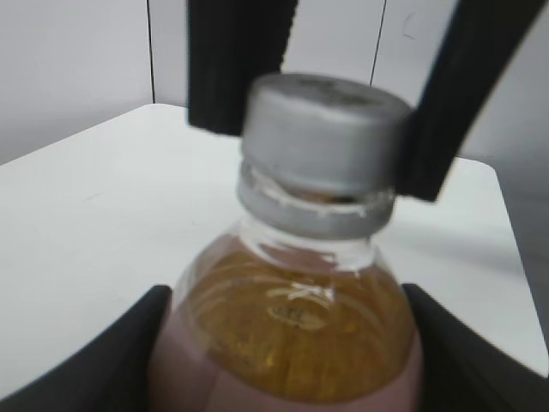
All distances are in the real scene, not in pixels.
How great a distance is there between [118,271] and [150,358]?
259mm

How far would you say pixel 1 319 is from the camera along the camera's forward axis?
0.932ft

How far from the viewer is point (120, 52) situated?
26.15 inches

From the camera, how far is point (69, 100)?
0.607m

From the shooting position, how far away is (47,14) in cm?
54.2

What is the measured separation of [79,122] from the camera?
633 millimetres

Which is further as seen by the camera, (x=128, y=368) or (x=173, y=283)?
(x=173, y=283)

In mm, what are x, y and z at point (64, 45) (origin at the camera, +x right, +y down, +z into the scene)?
(-284, -197, 576)

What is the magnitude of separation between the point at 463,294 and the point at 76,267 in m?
0.310

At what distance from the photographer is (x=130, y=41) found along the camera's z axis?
2.216 ft

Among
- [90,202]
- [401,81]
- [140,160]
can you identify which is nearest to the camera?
[90,202]

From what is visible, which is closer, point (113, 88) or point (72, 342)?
point (72, 342)

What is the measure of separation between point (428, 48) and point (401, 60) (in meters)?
0.038

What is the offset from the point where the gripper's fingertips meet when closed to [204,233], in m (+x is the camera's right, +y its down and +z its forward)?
(-0.068, 0.004, 0.272)

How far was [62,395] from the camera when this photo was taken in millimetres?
71

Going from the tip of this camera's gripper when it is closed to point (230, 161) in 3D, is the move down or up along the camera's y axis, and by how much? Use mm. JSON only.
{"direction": "up", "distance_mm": 74}

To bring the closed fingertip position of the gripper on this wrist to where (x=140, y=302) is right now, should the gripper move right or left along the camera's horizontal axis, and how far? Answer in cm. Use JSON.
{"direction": "left", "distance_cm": 3.6}

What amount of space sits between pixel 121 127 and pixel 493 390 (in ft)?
2.028

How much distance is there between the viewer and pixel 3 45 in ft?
1.646

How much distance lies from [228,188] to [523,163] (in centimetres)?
42.2

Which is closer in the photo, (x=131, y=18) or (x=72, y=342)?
(x=72, y=342)

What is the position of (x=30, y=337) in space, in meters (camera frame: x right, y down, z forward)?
(-0.156, 0.093, 0.273)

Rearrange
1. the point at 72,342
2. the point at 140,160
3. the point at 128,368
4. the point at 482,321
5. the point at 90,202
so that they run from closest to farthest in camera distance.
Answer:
1. the point at 128,368
2. the point at 72,342
3. the point at 482,321
4. the point at 90,202
5. the point at 140,160

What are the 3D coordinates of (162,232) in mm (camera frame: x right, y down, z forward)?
(-103, 37, 390)

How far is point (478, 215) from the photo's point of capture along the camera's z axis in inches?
18.30

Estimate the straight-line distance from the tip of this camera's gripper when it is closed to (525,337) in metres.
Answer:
0.267

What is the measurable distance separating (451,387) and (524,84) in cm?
58.4
